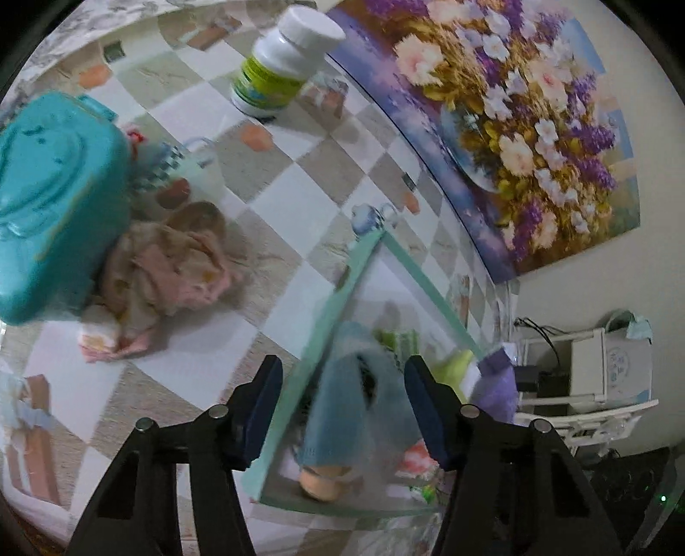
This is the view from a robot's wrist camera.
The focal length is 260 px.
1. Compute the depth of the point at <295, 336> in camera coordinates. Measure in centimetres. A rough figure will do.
19 cm
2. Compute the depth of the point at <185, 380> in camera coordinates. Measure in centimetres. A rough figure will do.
13 cm
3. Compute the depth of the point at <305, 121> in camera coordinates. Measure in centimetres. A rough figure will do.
22 cm
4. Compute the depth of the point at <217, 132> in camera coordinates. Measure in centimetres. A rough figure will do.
16 cm
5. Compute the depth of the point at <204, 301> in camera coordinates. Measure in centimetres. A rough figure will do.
13 cm
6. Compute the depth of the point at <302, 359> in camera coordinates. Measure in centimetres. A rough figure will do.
18 cm
